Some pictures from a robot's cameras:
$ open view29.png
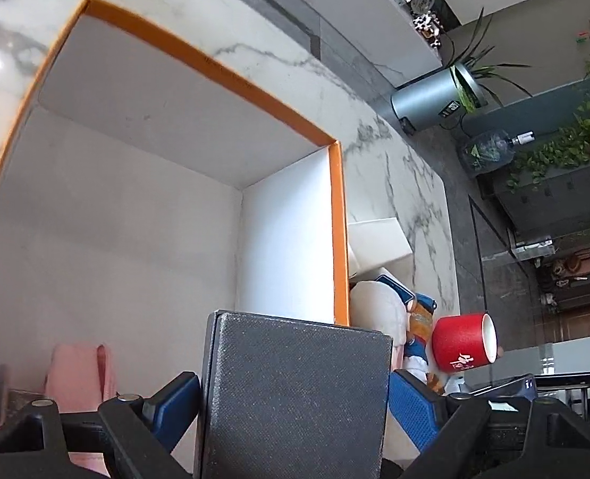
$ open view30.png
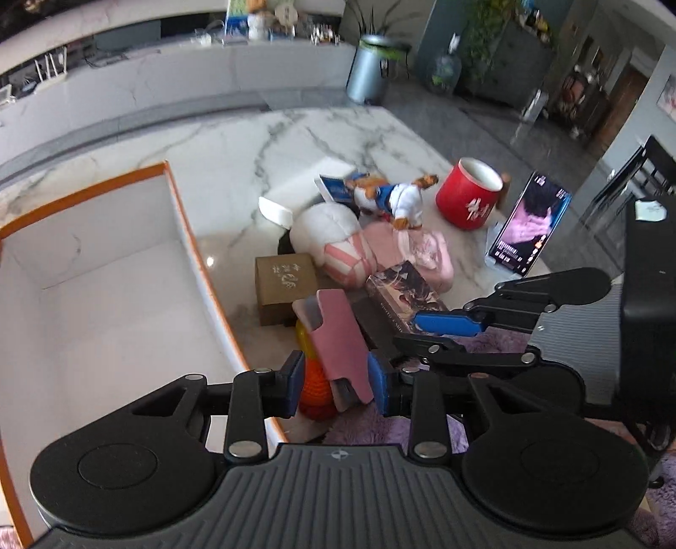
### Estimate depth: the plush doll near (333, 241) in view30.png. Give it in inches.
Approx. 12.1 inches.

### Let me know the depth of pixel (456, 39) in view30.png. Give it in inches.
Approx. 71.0 inches.

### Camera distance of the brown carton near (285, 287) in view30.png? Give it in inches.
Approx. 11.3 inches.

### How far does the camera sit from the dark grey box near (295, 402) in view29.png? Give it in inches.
Approx. 4.5 inches.

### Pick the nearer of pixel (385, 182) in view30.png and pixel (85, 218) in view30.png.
Pixel (85, 218) in view30.png.

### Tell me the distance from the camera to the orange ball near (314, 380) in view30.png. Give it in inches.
Approx. 9.5 inches.

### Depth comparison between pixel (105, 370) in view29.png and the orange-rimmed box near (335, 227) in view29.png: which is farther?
The orange-rimmed box near (335, 227) in view29.png.

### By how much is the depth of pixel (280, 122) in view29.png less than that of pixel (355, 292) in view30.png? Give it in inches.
1.7 inches.

